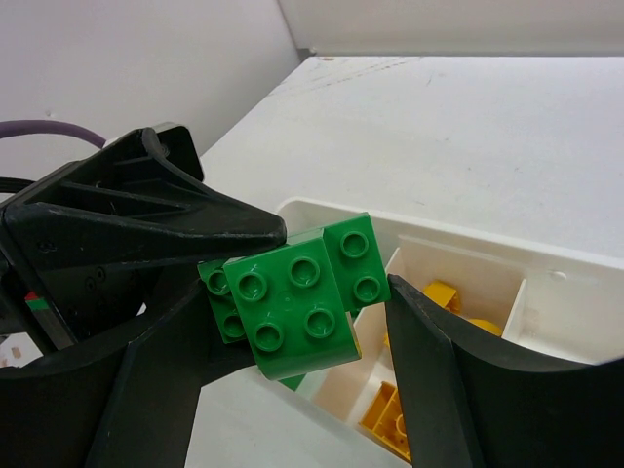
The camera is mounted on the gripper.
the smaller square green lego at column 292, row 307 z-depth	11.6 cm
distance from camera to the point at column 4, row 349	49.9 cm
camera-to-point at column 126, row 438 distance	7.7 cm
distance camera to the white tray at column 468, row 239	23.8 cm
